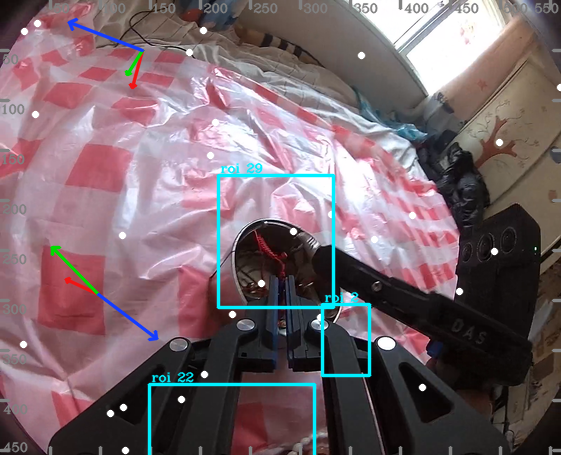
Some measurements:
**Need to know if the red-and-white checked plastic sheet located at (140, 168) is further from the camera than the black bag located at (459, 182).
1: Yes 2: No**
2

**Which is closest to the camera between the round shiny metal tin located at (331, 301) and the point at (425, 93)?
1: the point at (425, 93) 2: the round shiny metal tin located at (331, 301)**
2

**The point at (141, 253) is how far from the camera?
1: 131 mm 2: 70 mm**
1

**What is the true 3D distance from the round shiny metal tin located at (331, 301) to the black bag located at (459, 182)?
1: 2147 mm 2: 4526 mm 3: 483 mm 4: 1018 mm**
4

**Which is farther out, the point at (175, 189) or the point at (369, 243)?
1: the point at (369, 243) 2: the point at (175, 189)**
1

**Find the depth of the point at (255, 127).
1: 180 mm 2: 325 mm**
2

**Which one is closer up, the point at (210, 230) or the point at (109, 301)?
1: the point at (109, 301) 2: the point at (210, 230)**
1

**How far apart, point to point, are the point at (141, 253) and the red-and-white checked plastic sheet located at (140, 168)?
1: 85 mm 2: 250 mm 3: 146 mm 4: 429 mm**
1

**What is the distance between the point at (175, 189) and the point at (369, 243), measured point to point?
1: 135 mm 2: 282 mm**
2

